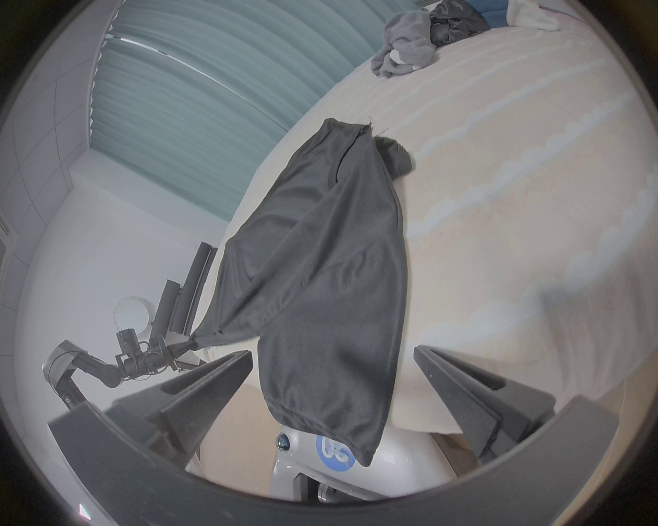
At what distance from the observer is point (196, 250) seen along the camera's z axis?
6.683 ft

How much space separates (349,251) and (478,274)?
99 mm

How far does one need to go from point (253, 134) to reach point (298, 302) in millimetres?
1819

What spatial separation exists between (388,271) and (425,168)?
3.94 inches

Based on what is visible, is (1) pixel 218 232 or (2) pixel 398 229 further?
(1) pixel 218 232

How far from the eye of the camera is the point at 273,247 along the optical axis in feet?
0.941

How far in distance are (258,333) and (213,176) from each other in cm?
225.0

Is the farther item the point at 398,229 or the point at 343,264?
the point at 343,264

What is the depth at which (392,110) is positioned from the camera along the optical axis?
205 mm

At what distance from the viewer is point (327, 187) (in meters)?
0.235

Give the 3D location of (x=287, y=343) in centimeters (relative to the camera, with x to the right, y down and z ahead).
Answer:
(-3.9, 7.7, 16.0)

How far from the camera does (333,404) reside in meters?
0.099

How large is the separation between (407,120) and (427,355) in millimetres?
251

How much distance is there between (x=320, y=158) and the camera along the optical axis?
11.96 inches

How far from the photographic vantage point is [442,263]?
0.321 ft

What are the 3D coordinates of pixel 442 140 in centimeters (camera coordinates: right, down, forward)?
(10.7, -11.4, 12.7)

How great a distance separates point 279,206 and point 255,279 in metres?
0.165

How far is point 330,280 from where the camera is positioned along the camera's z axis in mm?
156

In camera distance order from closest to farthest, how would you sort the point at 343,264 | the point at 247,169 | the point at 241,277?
the point at 343,264
the point at 241,277
the point at 247,169

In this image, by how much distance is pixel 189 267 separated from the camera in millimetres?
1935

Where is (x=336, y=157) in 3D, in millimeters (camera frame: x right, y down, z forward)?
(12, -168, 256)

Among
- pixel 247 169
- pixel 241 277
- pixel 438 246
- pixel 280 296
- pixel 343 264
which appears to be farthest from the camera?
pixel 247 169

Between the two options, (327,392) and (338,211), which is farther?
(338,211)
